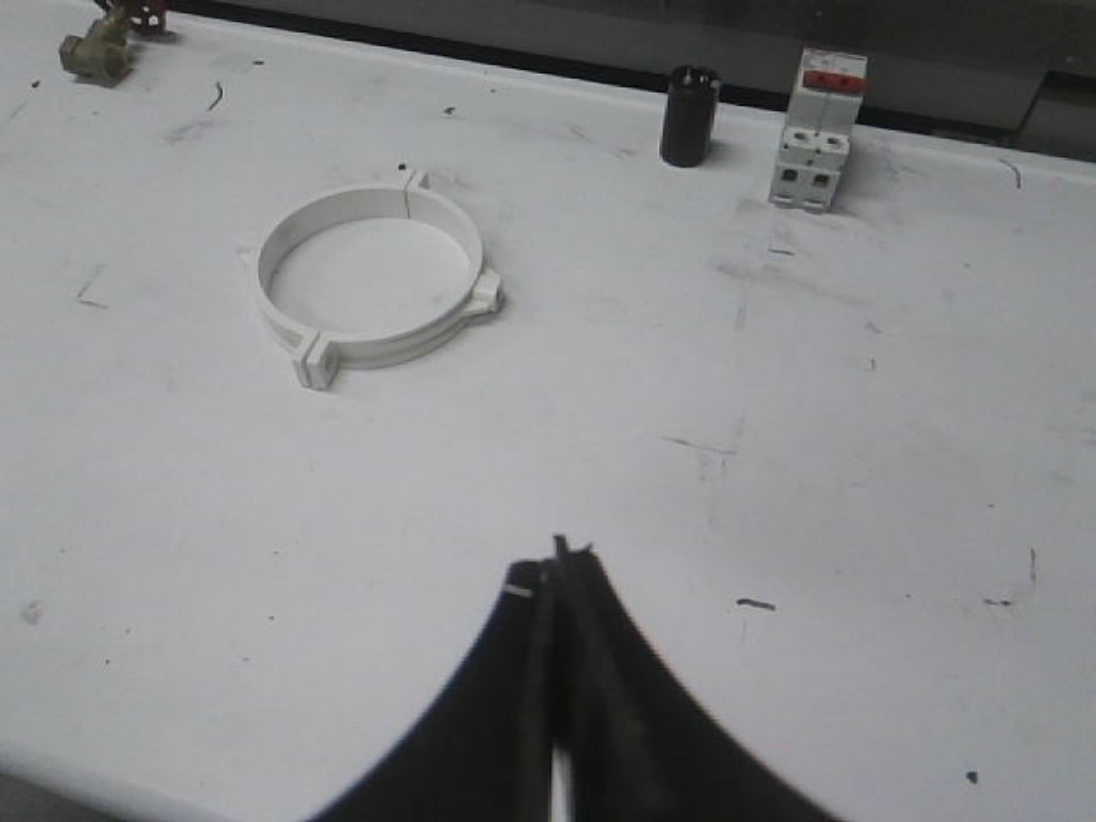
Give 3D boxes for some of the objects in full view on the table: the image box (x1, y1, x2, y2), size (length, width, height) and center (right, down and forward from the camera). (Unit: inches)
1. white plastic ring: [250, 171, 502, 390]; [4.9, 4.8, 0.8]; [-3.6, -3.0, 17.7] in

